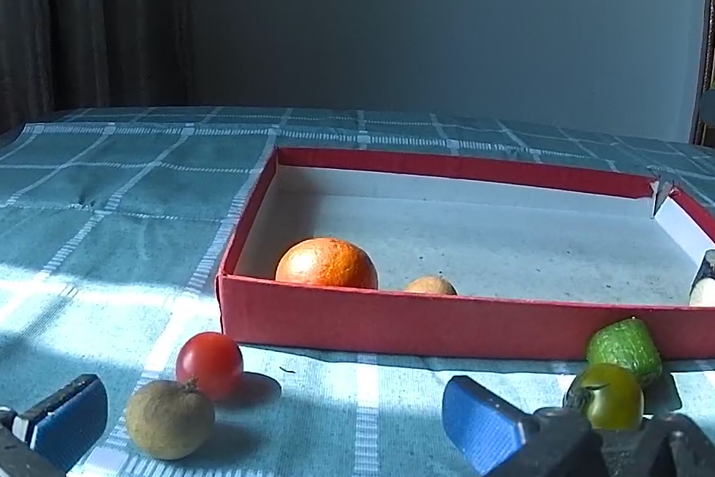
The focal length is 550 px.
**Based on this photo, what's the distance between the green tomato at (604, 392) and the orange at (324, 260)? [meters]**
roughly 0.124m

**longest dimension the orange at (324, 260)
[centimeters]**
roughly 3.9cm

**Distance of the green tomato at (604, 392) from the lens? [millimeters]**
roughly 163mm

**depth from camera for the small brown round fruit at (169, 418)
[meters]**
roughly 0.169m

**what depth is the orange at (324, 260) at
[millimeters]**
roughly 227mm

